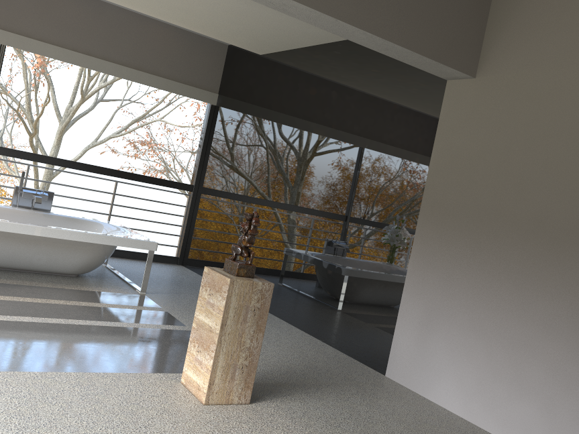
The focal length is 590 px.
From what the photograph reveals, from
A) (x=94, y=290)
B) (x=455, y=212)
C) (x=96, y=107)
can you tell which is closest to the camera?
(x=455, y=212)

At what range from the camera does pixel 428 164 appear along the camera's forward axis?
180 inches

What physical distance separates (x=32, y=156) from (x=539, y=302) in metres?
5.55

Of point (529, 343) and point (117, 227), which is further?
point (117, 227)

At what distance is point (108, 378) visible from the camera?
3.32m

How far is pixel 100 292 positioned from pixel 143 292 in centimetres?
46

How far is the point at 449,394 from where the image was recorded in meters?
4.10

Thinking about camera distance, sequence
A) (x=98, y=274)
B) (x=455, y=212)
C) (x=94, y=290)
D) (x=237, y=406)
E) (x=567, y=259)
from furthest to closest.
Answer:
1. (x=98, y=274)
2. (x=94, y=290)
3. (x=455, y=212)
4. (x=567, y=259)
5. (x=237, y=406)

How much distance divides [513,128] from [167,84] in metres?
4.72

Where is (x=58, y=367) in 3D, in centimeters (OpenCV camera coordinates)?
(-128, 84, 332)

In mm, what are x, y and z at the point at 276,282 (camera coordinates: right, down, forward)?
(-130, 656, 6029)

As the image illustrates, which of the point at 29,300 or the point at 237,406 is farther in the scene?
the point at 29,300

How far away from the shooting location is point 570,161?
3.63 metres

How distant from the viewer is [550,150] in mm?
3747

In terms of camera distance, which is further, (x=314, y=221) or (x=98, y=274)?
(x=98, y=274)

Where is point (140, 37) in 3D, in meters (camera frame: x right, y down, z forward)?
(-1.82, -2.19, 7.18)

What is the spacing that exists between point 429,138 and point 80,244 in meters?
3.27

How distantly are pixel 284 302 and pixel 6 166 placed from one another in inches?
680

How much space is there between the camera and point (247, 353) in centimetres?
334

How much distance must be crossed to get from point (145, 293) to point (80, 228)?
1.23m

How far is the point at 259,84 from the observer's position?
22.8 ft

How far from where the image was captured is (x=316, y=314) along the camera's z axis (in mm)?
5423

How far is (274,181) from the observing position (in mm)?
6361
